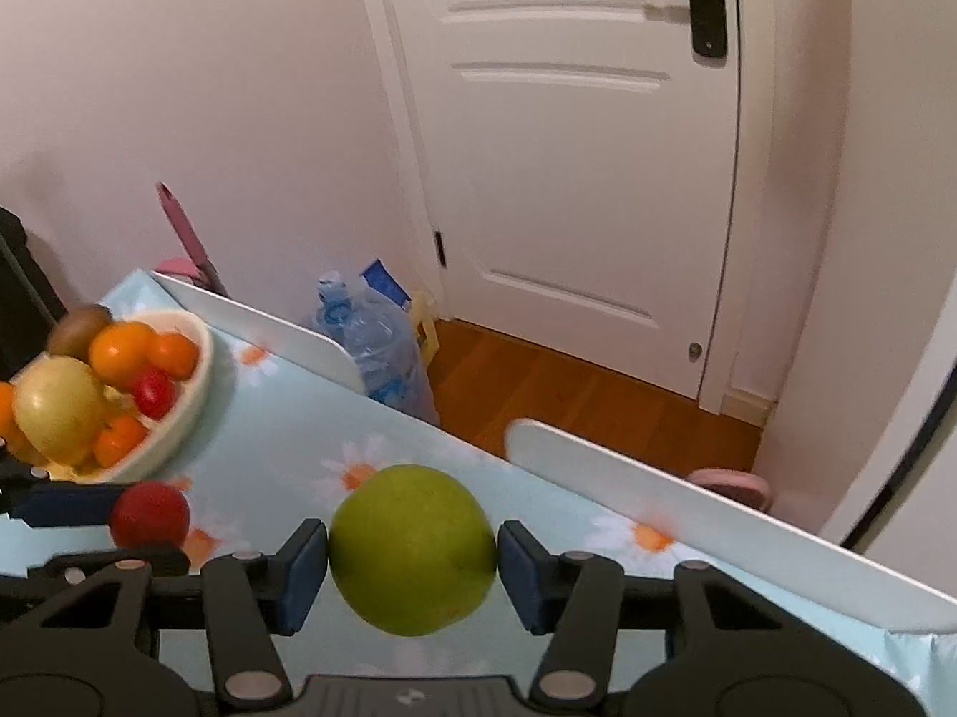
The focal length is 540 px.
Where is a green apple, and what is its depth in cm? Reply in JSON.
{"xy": [410, 537], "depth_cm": 12.4}
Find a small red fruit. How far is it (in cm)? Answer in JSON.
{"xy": [148, 514], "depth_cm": 17.2}
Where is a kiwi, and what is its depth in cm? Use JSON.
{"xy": [72, 333], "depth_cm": 36.0}
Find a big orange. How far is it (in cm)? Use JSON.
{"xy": [120, 350], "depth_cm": 35.6}
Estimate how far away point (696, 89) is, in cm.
72.8
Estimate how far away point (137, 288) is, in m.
0.43
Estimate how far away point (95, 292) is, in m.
0.82
